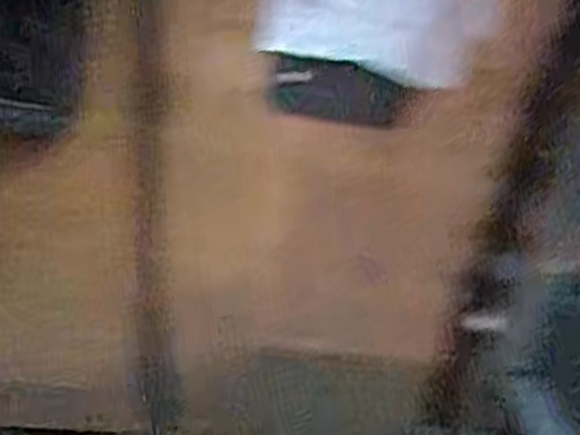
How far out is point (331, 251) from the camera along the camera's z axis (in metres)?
0.970

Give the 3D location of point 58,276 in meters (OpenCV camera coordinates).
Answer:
(-0.271, 0.069, 0.937)

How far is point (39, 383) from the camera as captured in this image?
1.012m

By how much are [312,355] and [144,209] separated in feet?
0.999

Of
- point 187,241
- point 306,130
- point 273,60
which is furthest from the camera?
point 187,241

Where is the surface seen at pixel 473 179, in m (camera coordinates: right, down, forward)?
(0.214, -0.044, 0.919)

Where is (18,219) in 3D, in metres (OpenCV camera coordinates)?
(-0.304, 0.002, 0.897)

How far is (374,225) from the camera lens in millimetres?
957

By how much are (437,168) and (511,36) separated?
0.169 m

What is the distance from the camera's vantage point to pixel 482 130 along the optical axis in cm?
87.8

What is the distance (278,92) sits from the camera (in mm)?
824

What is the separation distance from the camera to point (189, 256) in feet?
3.192

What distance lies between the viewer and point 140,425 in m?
1.055

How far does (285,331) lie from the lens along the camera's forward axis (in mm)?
1012

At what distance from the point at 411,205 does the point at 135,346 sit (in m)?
0.385

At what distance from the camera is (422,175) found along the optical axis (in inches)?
36.07

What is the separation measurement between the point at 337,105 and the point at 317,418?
0.436 meters

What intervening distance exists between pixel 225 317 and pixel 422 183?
0.298m

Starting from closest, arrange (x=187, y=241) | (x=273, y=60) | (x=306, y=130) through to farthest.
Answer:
(x=273, y=60)
(x=306, y=130)
(x=187, y=241)

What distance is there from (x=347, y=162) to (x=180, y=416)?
1.359 feet

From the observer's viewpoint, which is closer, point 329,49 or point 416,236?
point 329,49

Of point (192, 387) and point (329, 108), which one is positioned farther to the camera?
point (192, 387)

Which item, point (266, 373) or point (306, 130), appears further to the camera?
point (266, 373)
